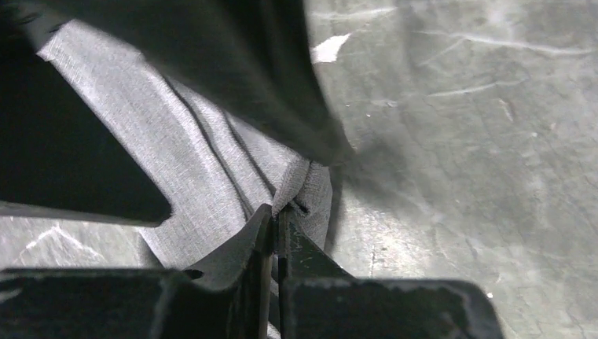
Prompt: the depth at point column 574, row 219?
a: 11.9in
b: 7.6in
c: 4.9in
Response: c

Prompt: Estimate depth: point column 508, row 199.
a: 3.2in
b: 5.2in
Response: b

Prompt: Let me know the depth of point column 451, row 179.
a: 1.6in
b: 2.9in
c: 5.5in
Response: c

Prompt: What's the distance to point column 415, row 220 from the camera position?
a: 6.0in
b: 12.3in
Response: a

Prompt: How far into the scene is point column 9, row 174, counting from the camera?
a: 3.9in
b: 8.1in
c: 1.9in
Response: a

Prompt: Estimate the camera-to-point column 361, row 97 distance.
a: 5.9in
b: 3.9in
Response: a

